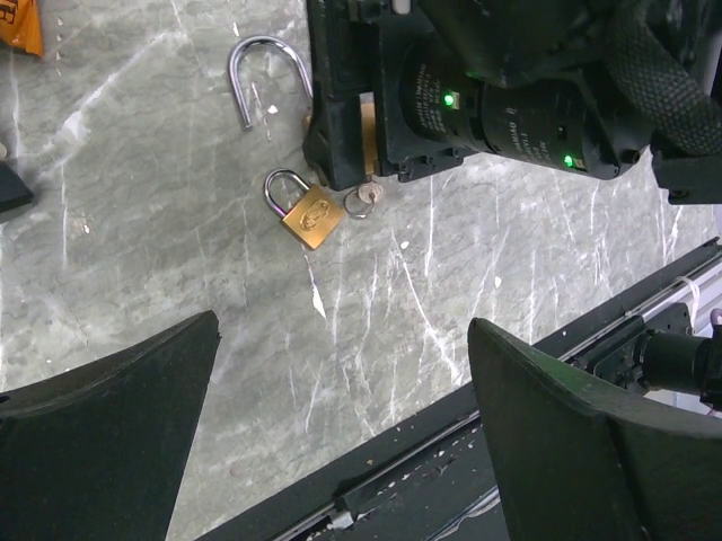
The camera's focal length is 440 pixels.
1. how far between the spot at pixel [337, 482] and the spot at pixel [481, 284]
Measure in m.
approximately 0.205 meters
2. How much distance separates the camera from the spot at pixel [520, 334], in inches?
approximately 16.5 inches
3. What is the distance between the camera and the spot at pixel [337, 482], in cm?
approximately 33.1 centimeters
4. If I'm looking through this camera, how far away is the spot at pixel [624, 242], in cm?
approximately 50.4 centimeters
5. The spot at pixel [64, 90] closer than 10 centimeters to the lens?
nope
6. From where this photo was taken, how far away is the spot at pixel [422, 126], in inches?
approximately 8.9 inches
